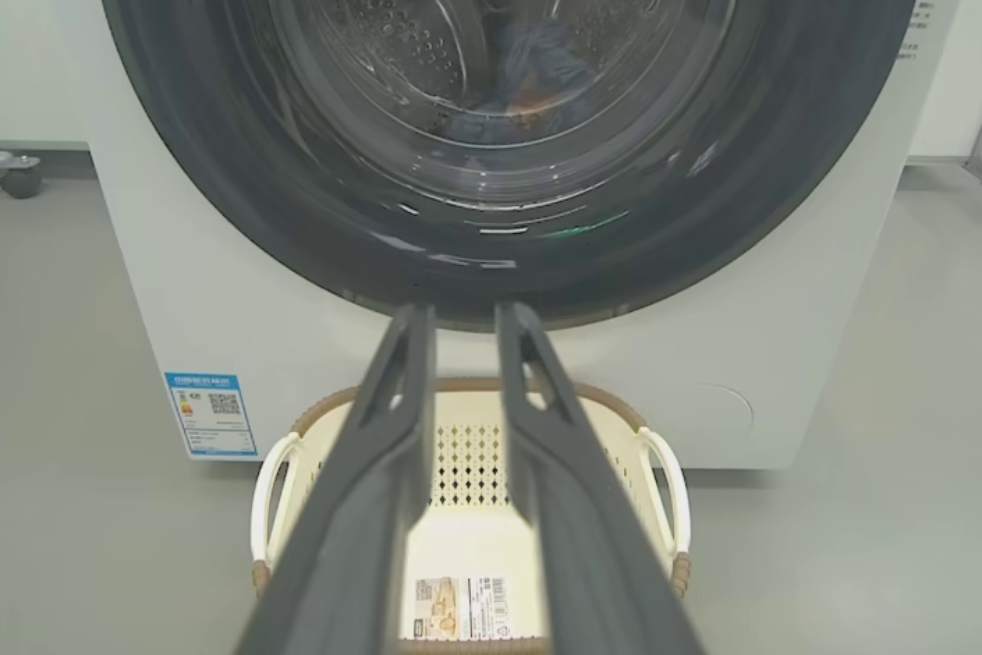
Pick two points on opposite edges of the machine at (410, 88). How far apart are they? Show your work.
Real size ≈ 59.2 cm
Endpoints: (73, 88), (926, 88)
Size in pixels = 926 − 73 = 853 px
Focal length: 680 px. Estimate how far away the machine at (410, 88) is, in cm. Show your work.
Depth = focal length × real size / size in pixels = 680 × 59.2 / 853 = 47.2 cm
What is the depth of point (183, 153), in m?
0.46
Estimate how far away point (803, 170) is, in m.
0.44
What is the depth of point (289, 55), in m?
0.47
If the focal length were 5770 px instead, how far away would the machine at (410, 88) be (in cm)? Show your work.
Depth = focal length × real size / size in pixels = 5770 × 59.2 / 853 = 400.5 cm
